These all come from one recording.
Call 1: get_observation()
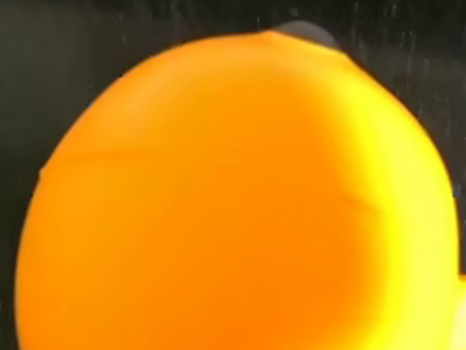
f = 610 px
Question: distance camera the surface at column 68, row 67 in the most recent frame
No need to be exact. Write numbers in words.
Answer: Nine inches

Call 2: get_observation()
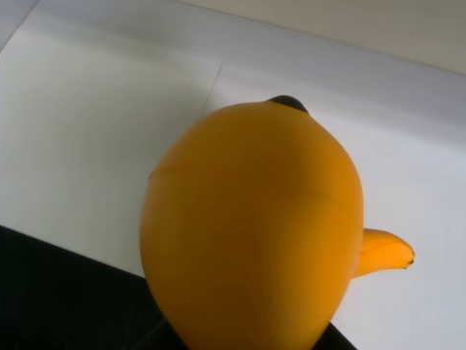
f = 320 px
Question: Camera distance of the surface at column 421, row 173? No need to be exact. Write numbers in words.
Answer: Eight inches

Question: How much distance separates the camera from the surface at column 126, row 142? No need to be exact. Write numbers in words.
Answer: Eight inches

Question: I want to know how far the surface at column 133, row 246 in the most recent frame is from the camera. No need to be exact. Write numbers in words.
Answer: Seven inches

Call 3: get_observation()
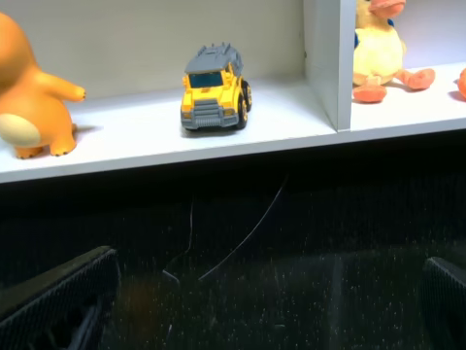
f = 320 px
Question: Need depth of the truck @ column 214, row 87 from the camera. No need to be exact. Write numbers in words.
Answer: Twelve inches

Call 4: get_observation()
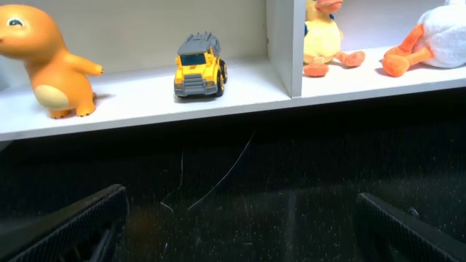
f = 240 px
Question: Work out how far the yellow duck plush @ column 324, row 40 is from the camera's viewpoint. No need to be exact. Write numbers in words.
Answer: Thirteen inches

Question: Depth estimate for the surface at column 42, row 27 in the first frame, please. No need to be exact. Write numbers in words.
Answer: Nine inches

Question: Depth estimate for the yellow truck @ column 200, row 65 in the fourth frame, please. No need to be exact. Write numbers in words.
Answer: Twelve inches

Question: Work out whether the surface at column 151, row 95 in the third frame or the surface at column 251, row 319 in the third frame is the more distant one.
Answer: The surface at column 151, row 95 in the third frame

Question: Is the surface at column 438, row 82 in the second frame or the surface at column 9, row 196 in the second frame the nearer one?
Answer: The surface at column 9, row 196 in the second frame

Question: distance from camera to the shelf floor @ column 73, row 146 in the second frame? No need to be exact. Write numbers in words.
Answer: Eight inches

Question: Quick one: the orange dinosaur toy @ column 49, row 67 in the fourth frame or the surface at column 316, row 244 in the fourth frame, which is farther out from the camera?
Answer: The orange dinosaur toy @ column 49, row 67 in the fourth frame

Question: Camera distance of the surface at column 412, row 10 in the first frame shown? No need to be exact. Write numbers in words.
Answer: Nine inches

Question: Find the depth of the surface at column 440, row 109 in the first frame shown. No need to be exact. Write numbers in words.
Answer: Nine inches

